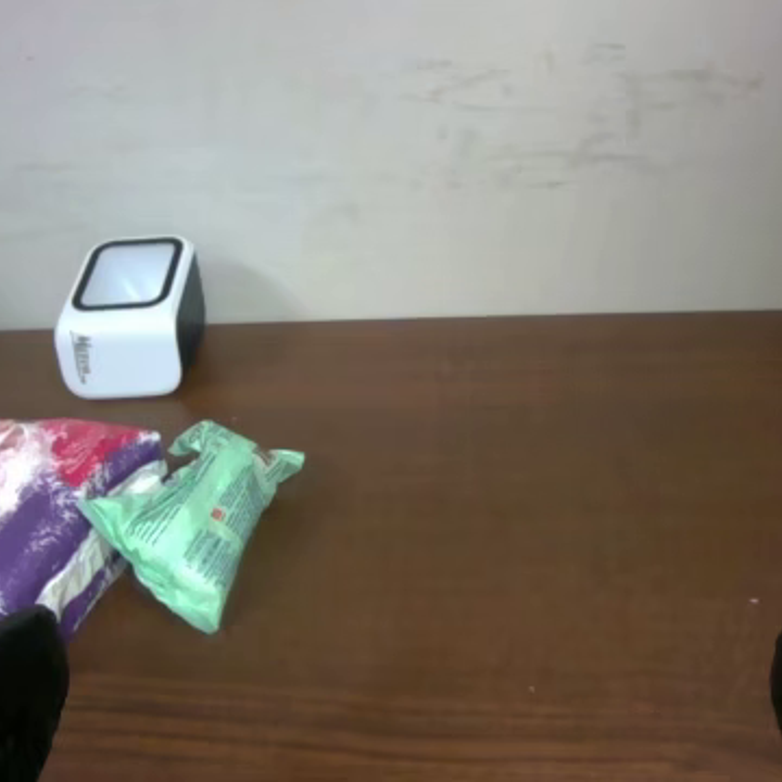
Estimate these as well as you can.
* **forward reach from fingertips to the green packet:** 0.20 m
